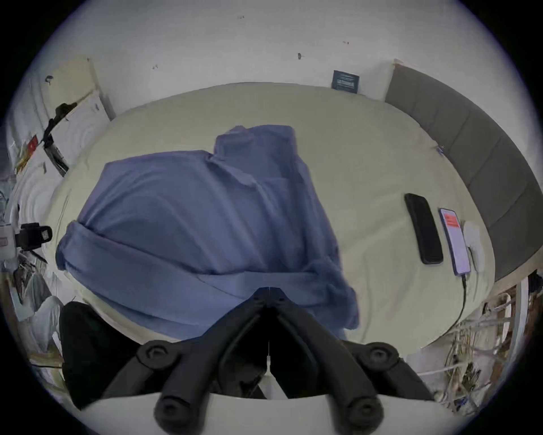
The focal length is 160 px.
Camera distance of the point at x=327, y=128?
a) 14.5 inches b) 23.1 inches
a)
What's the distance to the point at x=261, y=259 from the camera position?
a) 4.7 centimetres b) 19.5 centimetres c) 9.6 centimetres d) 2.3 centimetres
b)
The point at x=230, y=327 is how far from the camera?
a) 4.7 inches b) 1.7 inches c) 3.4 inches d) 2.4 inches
d)
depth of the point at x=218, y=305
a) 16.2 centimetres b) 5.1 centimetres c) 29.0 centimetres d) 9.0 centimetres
a)
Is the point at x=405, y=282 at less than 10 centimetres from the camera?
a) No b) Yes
a)
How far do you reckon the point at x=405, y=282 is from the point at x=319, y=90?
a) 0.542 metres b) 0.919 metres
b)
